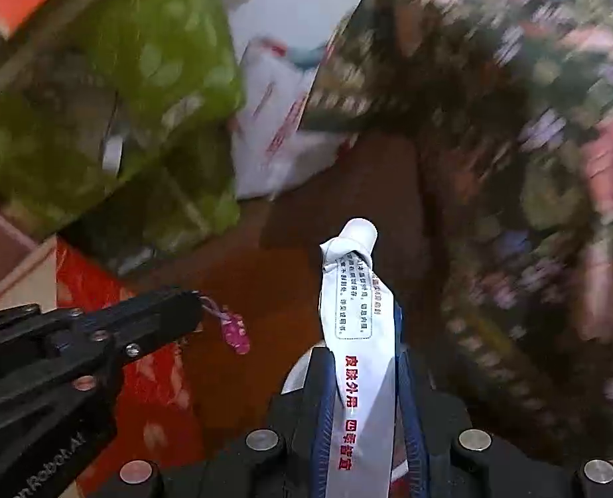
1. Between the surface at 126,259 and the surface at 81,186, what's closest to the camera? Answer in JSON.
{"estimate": "surface at 81,186"}
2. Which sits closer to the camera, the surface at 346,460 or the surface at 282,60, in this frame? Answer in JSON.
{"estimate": "surface at 346,460"}
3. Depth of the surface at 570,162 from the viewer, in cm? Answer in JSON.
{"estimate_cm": 18.5}
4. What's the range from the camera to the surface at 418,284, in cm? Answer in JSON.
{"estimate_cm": 69.1}
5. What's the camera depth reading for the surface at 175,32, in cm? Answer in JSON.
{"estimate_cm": 42.4}
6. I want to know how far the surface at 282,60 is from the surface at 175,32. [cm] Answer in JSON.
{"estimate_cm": 31.5}
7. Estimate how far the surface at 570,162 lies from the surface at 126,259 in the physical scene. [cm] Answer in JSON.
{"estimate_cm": 88.5}
